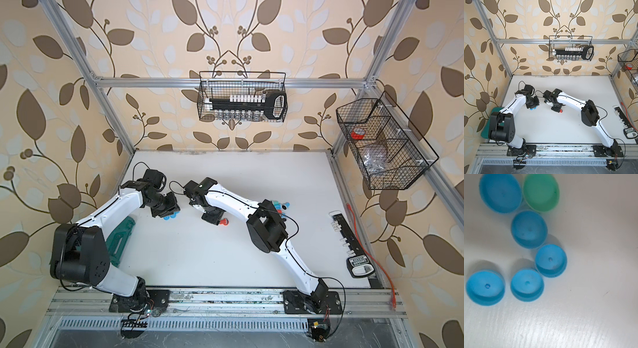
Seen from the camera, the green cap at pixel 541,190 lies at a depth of fourteen centimetres.
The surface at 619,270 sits sixteen centimetres from the camera.
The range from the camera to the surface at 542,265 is fifteen centimetres.
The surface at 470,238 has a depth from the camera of fifteen centimetres.
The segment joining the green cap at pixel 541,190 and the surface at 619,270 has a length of nine centimetres.
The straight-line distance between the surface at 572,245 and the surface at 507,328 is nine centimetres.
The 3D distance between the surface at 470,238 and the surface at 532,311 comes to seven centimetres.
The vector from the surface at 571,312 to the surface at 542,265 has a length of five centimetres.
